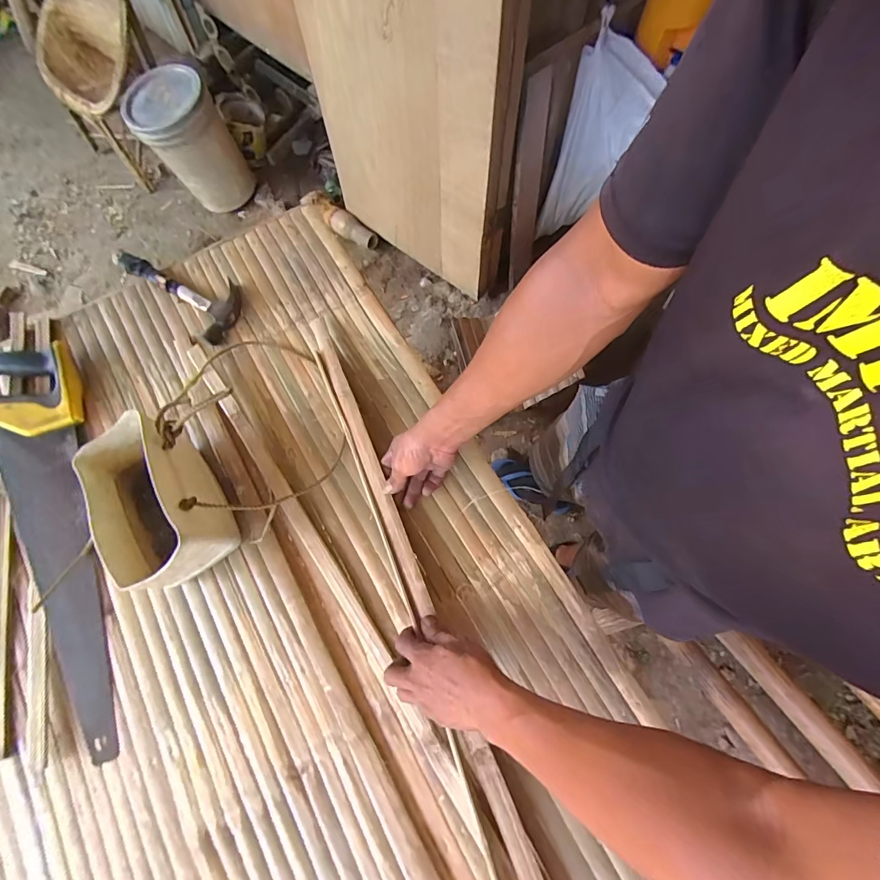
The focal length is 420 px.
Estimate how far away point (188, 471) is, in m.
0.50
